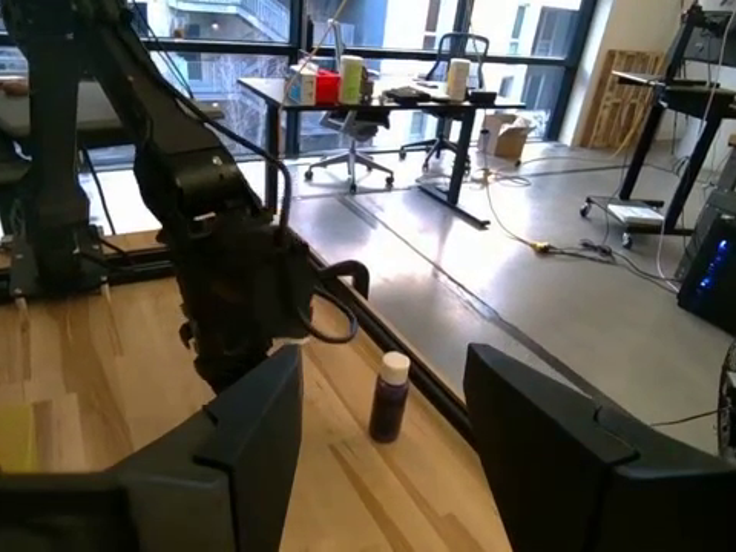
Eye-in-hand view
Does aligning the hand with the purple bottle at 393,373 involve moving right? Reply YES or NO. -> YES
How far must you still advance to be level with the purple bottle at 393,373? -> 32.4 centimetres
